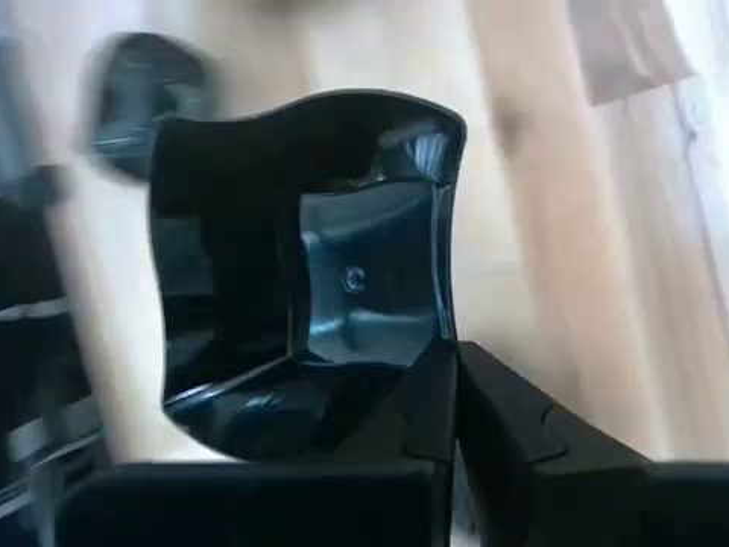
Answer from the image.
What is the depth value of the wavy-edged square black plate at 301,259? 0.137 meters
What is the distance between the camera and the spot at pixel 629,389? 0.211 meters
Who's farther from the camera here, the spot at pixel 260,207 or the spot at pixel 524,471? the spot at pixel 260,207
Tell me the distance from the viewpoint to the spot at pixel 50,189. 0.365 meters
